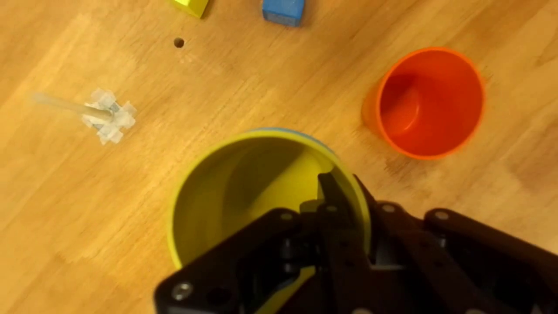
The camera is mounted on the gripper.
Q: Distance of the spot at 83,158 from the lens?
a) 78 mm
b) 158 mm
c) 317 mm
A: c
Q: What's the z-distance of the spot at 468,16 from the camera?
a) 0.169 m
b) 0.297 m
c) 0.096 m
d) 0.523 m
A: b
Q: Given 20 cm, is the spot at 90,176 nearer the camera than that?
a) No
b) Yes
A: a
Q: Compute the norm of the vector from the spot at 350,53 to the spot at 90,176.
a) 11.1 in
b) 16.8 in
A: a
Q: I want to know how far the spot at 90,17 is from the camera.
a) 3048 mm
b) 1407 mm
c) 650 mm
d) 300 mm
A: d
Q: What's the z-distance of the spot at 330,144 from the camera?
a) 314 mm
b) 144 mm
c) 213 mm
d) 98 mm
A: a
